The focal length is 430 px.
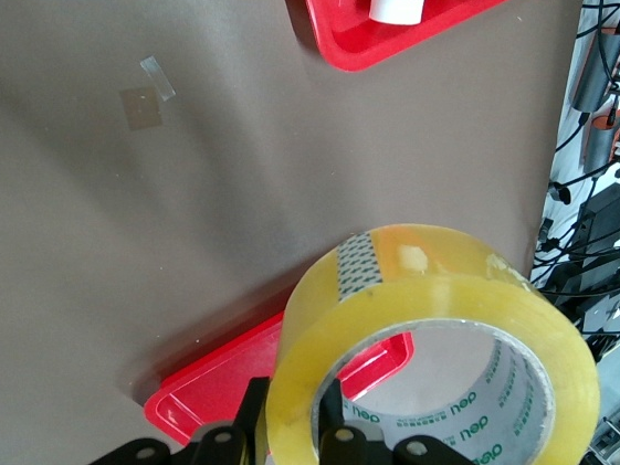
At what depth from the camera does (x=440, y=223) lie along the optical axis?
0.565 metres

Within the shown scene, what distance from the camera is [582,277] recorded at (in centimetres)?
83.0

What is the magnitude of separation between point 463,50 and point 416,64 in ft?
0.192

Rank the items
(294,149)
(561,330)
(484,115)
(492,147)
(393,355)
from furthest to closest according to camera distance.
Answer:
(393,355) > (492,147) > (484,115) > (294,149) > (561,330)

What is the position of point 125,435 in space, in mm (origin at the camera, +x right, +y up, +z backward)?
(-227, -250, -524)

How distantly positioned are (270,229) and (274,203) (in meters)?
0.030

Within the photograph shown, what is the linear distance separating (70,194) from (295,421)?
28.3cm

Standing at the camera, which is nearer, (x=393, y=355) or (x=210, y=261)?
(x=210, y=261)

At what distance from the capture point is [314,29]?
0.313 meters

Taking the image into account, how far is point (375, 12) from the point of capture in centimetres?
32.6

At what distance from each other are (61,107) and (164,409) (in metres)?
0.359

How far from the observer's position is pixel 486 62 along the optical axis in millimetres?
444

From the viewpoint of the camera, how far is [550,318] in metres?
0.122

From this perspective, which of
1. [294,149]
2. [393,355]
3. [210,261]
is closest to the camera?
[294,149]

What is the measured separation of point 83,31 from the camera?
28.0cm

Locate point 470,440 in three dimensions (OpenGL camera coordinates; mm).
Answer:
(64, -83, -167)

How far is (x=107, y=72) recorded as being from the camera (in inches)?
11.76

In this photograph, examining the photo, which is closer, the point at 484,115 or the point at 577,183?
the point at 484,115

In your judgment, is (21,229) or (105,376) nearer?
(21,229)

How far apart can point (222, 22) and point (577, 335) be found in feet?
0.980

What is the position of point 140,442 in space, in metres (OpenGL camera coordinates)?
(-0.045, -0.056, -0.113)

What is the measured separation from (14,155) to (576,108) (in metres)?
0.620

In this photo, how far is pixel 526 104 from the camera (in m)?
0.509
